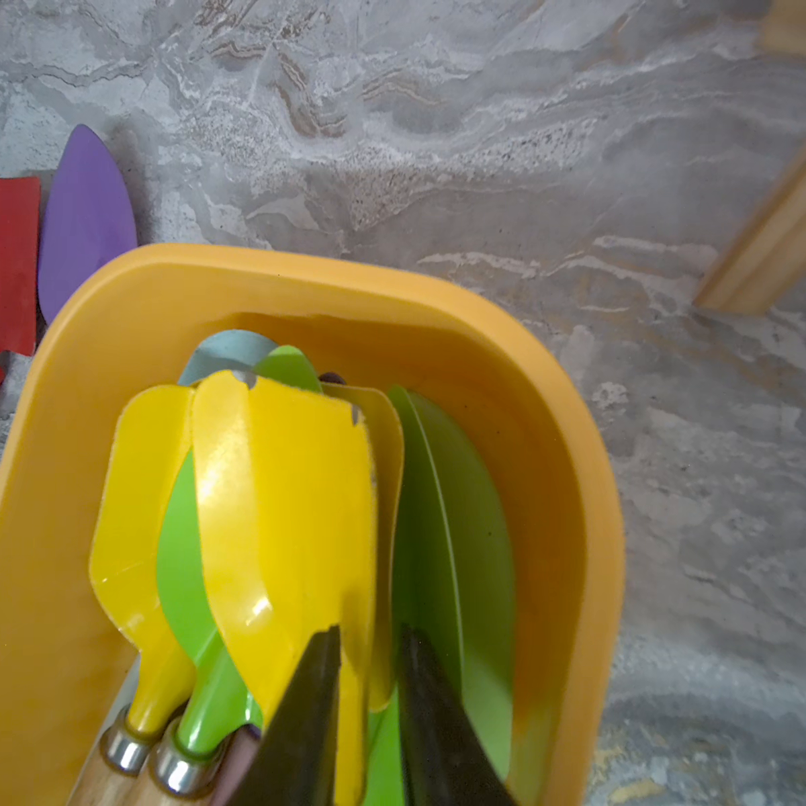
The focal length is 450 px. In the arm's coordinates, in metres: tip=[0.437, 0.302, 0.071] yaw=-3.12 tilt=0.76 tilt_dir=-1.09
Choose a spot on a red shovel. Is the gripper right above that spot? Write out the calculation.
Red shovel: pixel (7, 199)
Where the gripper would land: (376, 654)
Gap right in the image ≈ -0.237 m
Gap up in the image ≈ 0.180 m
Image right, in the arm's axes = (cos(yaw), sin(yaw)) = (cos(-3.12), sin(-3.12)) = (-1.000, -0.022)
Image up, in the arm's axes = (-sin(yaw), cos(yaw)) = (0.022, -1.000)
Move = gap right × image right + gap up × image up = -0.237 × (-1.000, -0.022) + 0.180 × (0.022, -1.000) = (0.241, -0.175) m
Target = tip + move = (0.437, 0.302) + (0.241, -0.175) = (0.678, 0.127) m
Length of the move = √(0.241² + (-0.175)²) = 0.298 m
Lined up (within 0.02 m)? 0.298 ≥ 0.02, so no
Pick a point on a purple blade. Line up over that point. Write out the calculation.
Purple blade: pixel (87, 225)
Where the gripper would land: (376, 654)
Gap right in the image ≈ -0.172 m
Gap up in the image ≈ 0.154 m
Image right, in the arm's axes = (cos(yaw), sin(yaw)) = (cos(-3.12), sin(-3.12)) = (-1.000, -0.022)
Image up, in the arm's axes = (-sin(yaw), cos(yaw)) = (0.022, -1.000)
Move = gap right × image right + gap up × image up = -0.172 × (-1.000, -0.022) + 0.154 × (0.022, -1.000) = (0.175, -0.150) m
Target = tip + move = (0.437, 0.302) + (0.175, -0.150) = (0.612, 0.152) m
Length of the move = √(0.175² + (-0.150)²) = 0.230 m
Already lined up (within 0.02 m)? 0.230 ≥ 0.02, so no
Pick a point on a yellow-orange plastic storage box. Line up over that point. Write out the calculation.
Yellow-orange plastic storage box: pixel (38, 659)
Where the gripper would land: (376, 654)
Gap right in the image ≈ -0.130 m
Gap up in the image ≈ -0.020 m
Image right, in the arm's axes = (cos(yaw), sin(yaw)) = (cos(-3.12), sin(-3.12)) = (-1.000, -0.022)
Image up, in the arm's axes = (-sin(yaw), cos(yaw)) = (0.022, -1.000)
Move = gap right × image right + gap up × image up = -0.130 × (-1.000, -0.022) + (-0.020) × (0.022, -1.000) = (0.130, 0.023) m
Target = tip + move = (0.437, 0.302) + (0.130, 0.023) = (0.567, 0.325) m
Length of the move = √(0.130² + 0.023²) = 0.132 m
Already lined up (within 0.02 m)? 0.132 ≥ 0.02, so no
